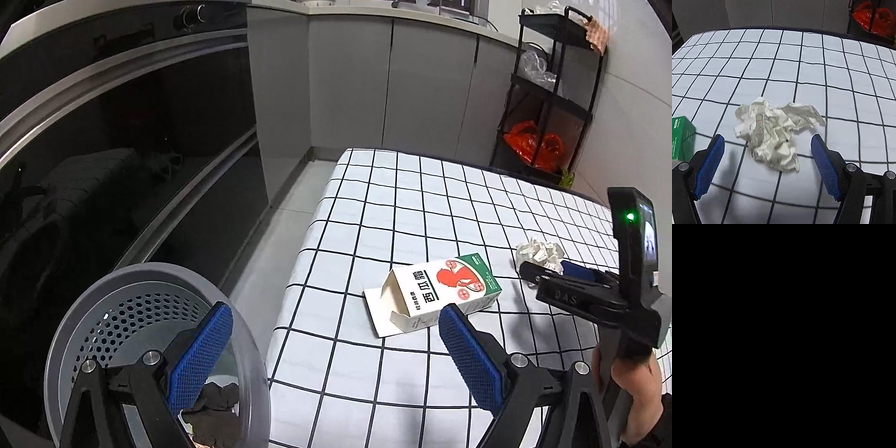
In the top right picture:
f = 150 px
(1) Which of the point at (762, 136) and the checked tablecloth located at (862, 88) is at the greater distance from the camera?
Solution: Measured from the camera, the farther of the point at (762, 136) and the checked tablecloth located at (862, 88) is the checked tablecloth located at (862, 88).
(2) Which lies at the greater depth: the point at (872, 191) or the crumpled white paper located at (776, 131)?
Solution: Of the point at (872, 191) and the crumpled white paper located at (776, 131), the one sitting further away is the crumpled white paper located at (776, 131).
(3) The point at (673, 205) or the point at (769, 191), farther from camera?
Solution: Between the point at (769, 191) and the point at (673, 205), the one that lies farther from the camera is the point at (769, 191).
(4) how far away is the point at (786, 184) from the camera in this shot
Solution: Measured from the camera, the point at (786, 184) is 12.1cm away.
